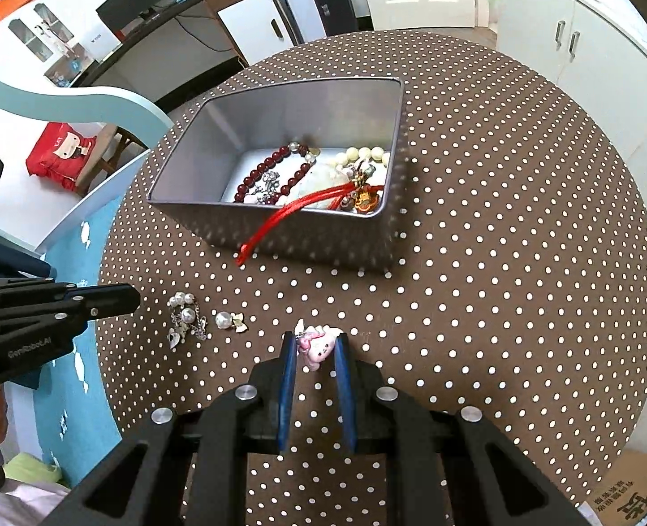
estimated depth of the dotted desk seen at 516,293: 0.13 m
range the glossy pink charm seen at 317,343 to the rectangular metal tin seen at 315,244: 0.05 m
nearer of the point at 314,289 and the glossy pink charm seen at 317,343: The glossy pink charm seen at 317,343
